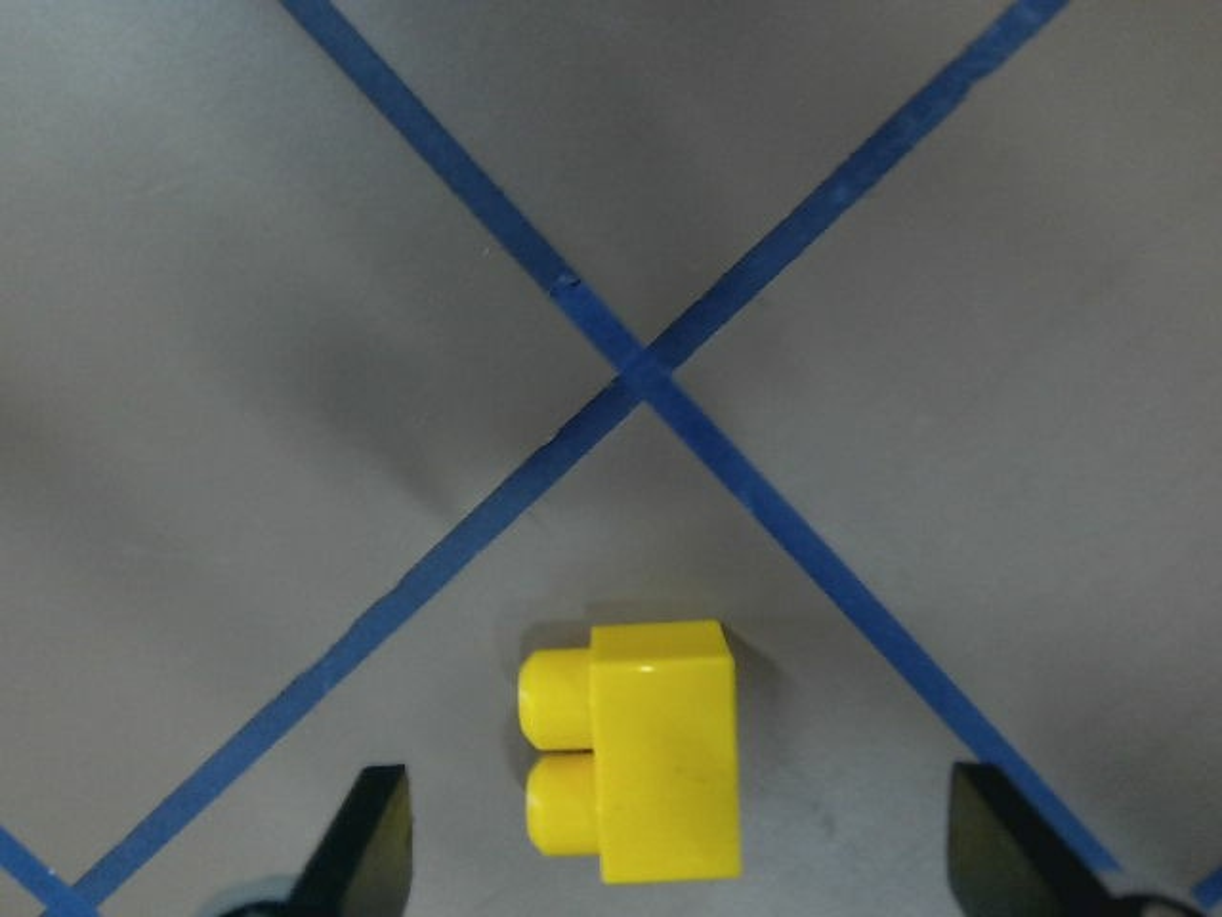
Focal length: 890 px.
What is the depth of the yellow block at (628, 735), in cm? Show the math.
Physical size ≈ 6.7 cm
Endpoints: (623, 625), (636, 881)
Size in the image = √((636 − 623)² + (881 − 625)²) = 256 px
Distance from the camera = focal length × physical size / size in the image = 890 × 6.7 / 256 = 23.3 cm
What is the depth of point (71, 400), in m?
0.247
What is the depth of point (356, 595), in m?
0.257
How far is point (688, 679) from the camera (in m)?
0.231
